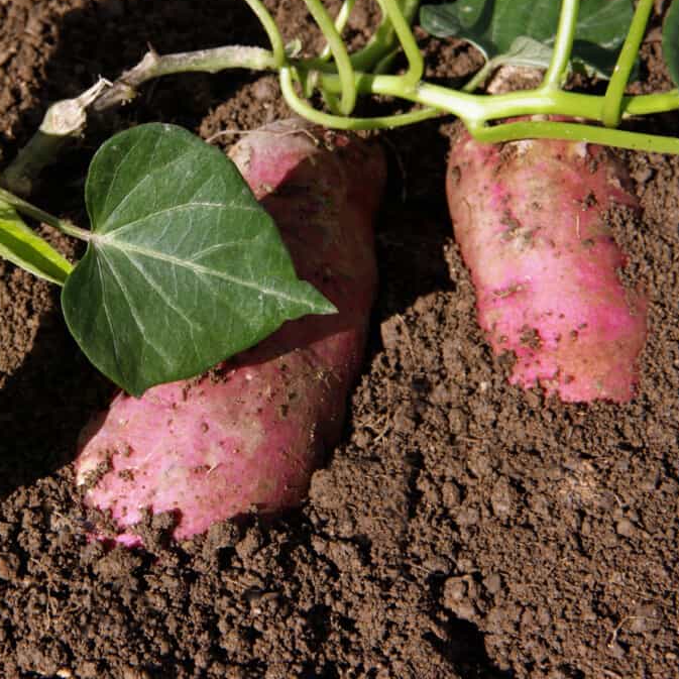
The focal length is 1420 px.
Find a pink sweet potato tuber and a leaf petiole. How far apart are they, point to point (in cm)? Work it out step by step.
Pink sweet potato tuber: at (268, 381), depth ≈ 50.5 cm
Leaf petiole: at (632, 45), depth ≈ 46.7 cm
Difference in the image plane ≈ 16.3 cm
Depth difference = 50.5 - 46.7 = 3.8 cm
Straight-line distance = sqrt(difference in the image plane^2 + depth difference^2) = sqrt(16.3^2 + 3.8^2) = 16.7 cm
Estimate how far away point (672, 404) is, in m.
0.513
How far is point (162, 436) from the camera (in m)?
0.499
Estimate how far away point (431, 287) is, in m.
0.557
